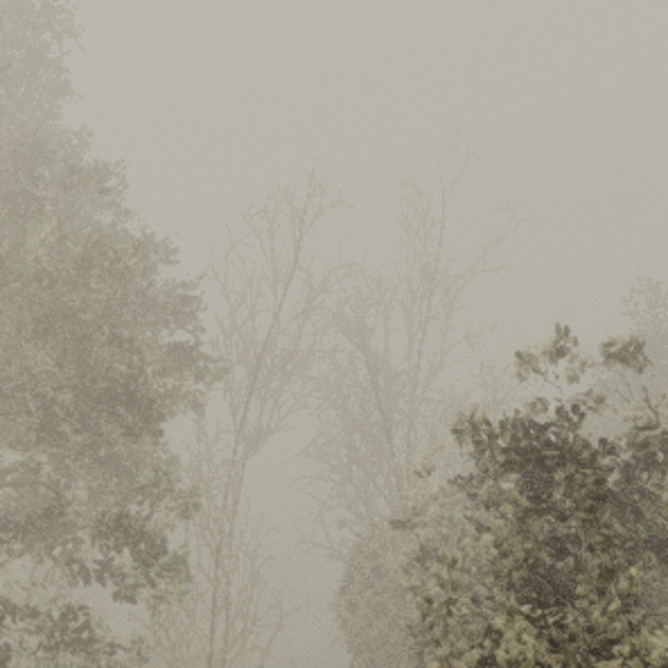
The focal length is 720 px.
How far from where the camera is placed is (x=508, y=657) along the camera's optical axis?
737cm

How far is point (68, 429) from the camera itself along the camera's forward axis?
10.9m

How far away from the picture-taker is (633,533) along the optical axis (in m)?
7.74

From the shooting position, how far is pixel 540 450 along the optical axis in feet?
24.2

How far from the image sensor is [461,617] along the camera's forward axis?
7425 millimetres

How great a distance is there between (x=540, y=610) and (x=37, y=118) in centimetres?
1625

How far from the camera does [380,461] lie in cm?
2049

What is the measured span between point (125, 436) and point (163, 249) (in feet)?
17.1

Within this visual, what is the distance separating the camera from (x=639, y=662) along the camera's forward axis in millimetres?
6303

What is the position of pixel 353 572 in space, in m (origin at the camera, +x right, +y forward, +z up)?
(0.31, 19.48, -6.22)

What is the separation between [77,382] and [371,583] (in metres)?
11.1

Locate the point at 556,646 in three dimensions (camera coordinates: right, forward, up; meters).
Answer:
(1.82, 6.83, -2.70)

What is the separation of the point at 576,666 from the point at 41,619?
8570 millimetres

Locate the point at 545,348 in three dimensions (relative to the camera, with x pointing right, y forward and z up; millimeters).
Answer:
(2257, 8874, -160)

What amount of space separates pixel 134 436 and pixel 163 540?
201 cm

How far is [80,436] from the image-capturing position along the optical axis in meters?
11.3

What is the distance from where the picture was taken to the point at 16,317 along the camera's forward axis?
11.7m

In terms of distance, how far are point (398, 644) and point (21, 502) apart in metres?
10.0
